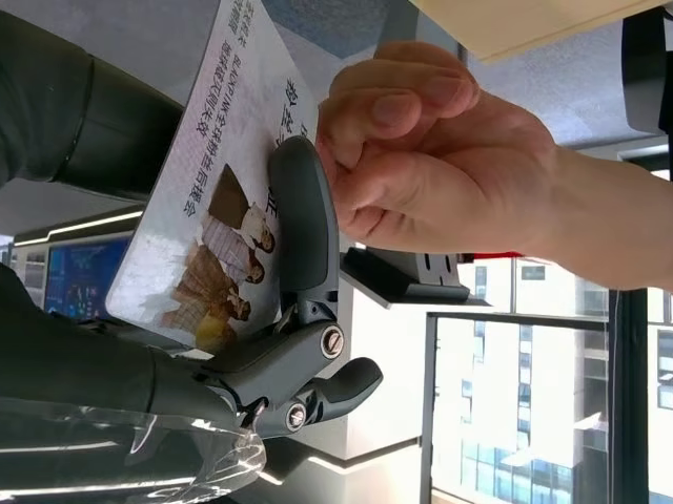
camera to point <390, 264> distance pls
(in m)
Looks like 1.219m.
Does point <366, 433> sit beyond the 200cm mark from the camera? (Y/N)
Y
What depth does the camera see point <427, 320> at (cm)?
It's 404.7cm away.
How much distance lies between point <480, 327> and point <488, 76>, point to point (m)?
Just about 2.245m.
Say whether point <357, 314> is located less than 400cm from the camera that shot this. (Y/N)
Y
